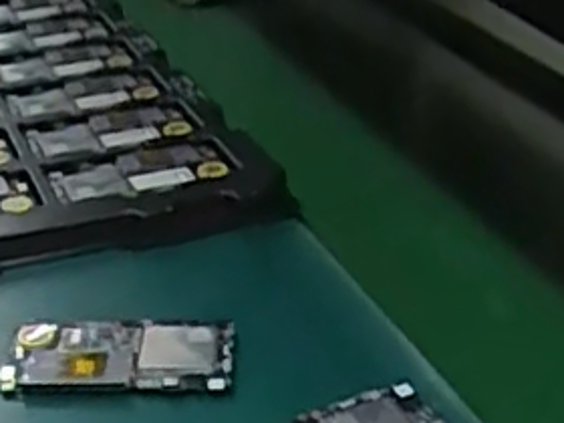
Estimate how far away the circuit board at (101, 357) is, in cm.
61.8
